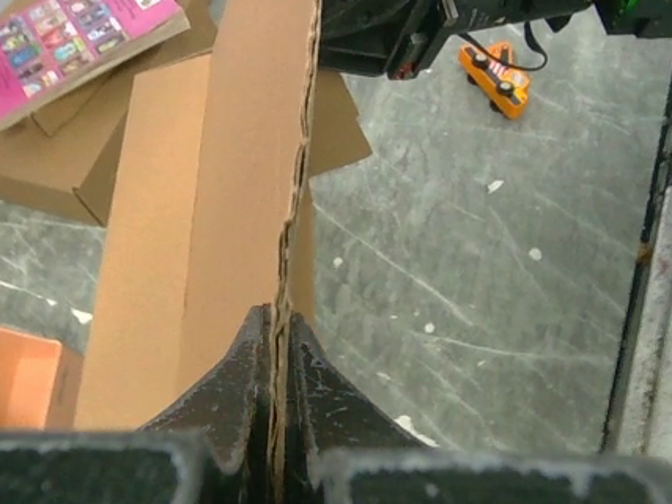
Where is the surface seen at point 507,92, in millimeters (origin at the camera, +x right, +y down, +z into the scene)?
(152, -142, 559)

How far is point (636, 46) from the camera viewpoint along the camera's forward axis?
23.50 inches

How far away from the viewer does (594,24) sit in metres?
0.614

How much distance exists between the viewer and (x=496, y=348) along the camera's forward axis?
47.7 centimetres

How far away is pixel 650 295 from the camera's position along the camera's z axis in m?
0.485

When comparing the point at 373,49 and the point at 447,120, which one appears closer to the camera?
the point at 373,49

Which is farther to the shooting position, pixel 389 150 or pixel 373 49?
pixel 389 150

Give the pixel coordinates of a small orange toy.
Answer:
(496, 77)

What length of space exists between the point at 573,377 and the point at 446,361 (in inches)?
3.58

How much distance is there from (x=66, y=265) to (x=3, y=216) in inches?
3.93

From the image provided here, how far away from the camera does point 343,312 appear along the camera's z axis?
503mm

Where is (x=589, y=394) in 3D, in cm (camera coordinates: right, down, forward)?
(18.1, 10.2, 45.6)

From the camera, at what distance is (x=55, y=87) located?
51.9 centimetres

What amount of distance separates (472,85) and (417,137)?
3.12 inches

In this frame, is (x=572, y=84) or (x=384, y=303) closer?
(x=384, y=303)

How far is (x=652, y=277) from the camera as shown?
49.1cm

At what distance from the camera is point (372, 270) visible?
51.8cm

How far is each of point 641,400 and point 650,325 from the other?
59 millimetres
